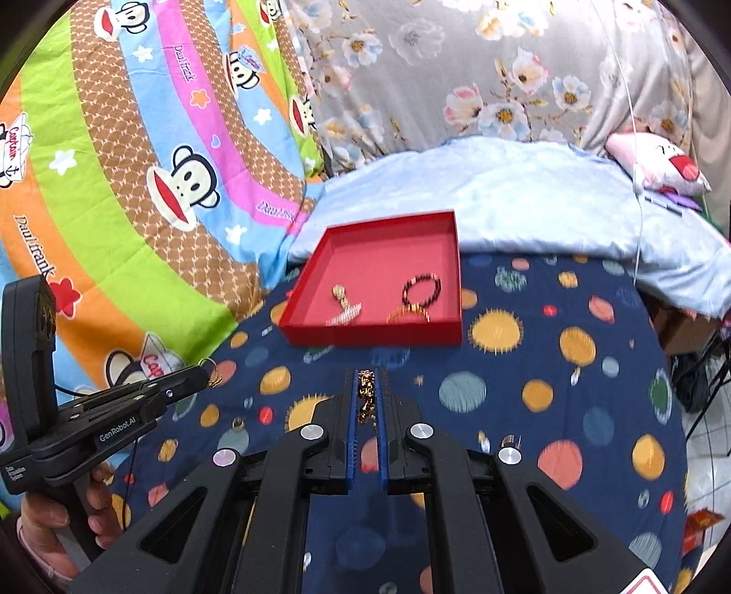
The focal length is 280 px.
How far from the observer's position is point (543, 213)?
47.9 cm

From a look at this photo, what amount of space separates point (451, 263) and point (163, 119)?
0.730 metres

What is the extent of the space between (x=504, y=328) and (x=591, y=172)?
32.99 inches

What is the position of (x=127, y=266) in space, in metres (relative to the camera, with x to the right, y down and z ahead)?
(-0.433, -0.075, 0.372)

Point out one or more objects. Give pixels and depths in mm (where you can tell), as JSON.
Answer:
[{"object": "gold watch", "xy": [346, 305], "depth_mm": 423}, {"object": "red tray", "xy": [370, 334], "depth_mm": 338}, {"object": "dark bead bracelet", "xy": [421, 289]}, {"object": "cloth", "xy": [238, 424], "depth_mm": 304}, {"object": "gold chain", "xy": [366, 395]}, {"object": "gold bangle", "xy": [408, 315]}]

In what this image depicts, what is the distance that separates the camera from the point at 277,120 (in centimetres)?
76.3

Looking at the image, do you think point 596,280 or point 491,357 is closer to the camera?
point 491,357

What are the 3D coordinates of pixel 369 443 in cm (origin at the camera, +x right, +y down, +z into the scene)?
(0.2, 13.3, 25.5)

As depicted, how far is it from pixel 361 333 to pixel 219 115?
748mm

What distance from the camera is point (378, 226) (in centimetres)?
50.1

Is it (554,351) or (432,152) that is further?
(432,152)

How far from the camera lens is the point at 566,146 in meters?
0.801

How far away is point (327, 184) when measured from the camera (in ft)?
3.195

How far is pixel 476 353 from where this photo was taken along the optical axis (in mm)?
306

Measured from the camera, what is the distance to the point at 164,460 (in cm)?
27.0

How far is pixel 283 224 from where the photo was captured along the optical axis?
0.658m

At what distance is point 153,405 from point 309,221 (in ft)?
2.118
